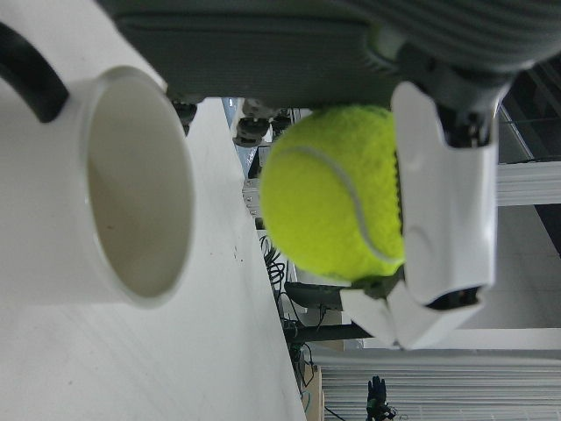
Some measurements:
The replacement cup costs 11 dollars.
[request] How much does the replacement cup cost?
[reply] 11 dollars
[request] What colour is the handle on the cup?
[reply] The cup's handle is black.
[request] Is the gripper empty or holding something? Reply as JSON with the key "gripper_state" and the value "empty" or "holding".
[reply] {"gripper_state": "holding"}
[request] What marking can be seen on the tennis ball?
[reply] A curved pale line
[request] Where along the depth axis is the spot at pixel (32,394), counting from the camera? In cm, please.
[reply] 21.3 cm
[request] How far away does the tennis ball at (333,193) sit from the point where this was shot? In cm, please.
[reply] 10.5 cm
